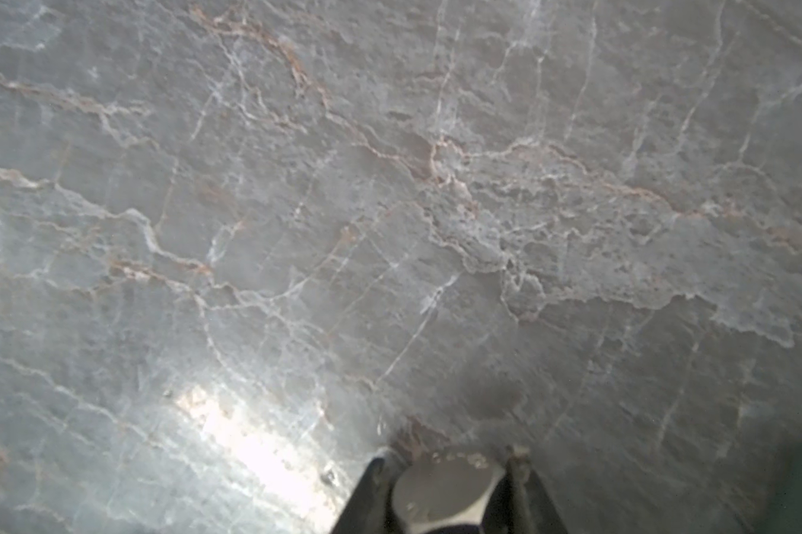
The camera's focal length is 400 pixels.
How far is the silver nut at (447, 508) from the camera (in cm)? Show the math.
True size ≈ 2.4 cm
Opposite edges: (395, 521), (506, 495)
Size in the image = √((506 − 395)² + (521 − 495)²) = 114 px
Distance from the camera = focal length × true size / size in the image = 400 × 2.4 / 114 = 8.4 cm
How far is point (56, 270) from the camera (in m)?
0.099
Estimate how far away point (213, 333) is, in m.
0.097
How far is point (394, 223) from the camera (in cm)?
9.6
